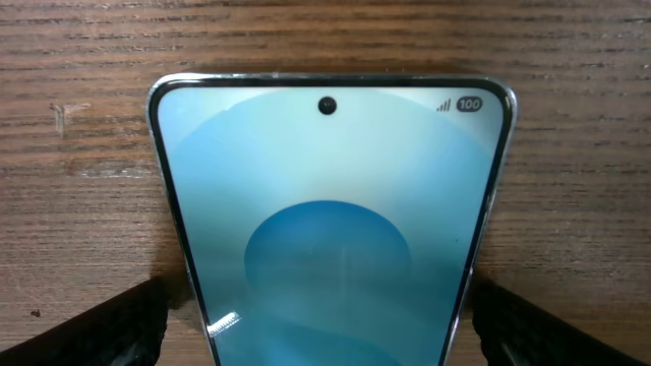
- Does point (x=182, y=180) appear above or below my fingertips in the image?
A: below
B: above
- B
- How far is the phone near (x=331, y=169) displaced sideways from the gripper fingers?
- 0.002 m to the right
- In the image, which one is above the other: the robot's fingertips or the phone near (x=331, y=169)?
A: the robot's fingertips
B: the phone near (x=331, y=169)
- B
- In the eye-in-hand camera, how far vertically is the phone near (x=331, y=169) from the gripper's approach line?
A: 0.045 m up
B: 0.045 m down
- A
